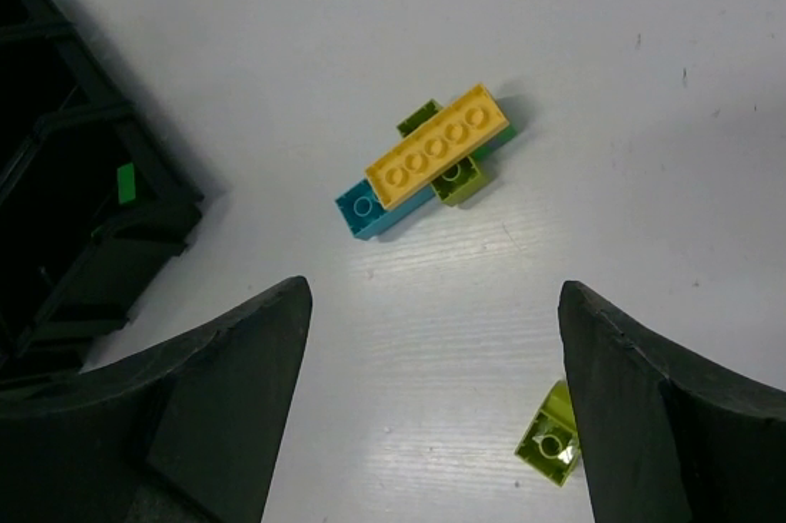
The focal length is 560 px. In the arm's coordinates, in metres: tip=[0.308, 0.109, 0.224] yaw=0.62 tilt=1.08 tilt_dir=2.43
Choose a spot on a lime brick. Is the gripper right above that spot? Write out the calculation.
Lime brick: at (465, 177)
Spot straight below the gripper: (589, 301)
Offset right in the picture ≈ -0.072 m
Offset up in the picture ≈ 0.080 m
Picture right, in the arm's axes = (cos(yaw), sin(yaw)) = (cos(0.62), sin(0.62)) = (0.814, 0.581)
Picture up, in the arm's axes = (-sin(yaw), cos(yaw)) = (-0.581, 0.814)
Move = offset right × picture right + offset up × picture up = -0.072 × (0.814, 0.581) + 0.080 × (-0.581, 0.814) = (-0.105, 0.023) m
Goal = tip + move = (0.308, 0.109) + (-0.105, 0.023) = (0.203, 0.132) m
Distance to move = √((-0.105)² + 0.023²) = 0.107 m
Lined up (within 0.02 m)? 0.107 ≥ 0.02, so no
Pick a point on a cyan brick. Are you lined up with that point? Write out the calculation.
Cyan brick: at (358, 207)
Spot straight below the gripper: (589, 301)
Offset right in the picture ≈ -0.146 m
Offset up in the picture ≈ 0.064 m
Picture right, in the arm's axes = (cos(yaw), sin(yaw)) = (cos(0.62), sin(0.62)) = (0.814, 0.581)
Picture up, in the arm's axes = (-sin(yaw), cos(yaw)) = (-0.581, 0.814)
Move = offset right × picture right + offset up × picture up = -0.146 × (0.814, 0.581) + 0.064 × (-0.581, 0.814) = (-0.156, -0.033) m
Goal = tip + move = (0.308, 0.109) + (-0.156, -0.033) = (0.152, 0.076) m
Distance to move = √((-0.156)² + (-0.033)²) = 0.159 m
Lined up (within 0.02 m)? 0.159 ≥ 0.02, so no
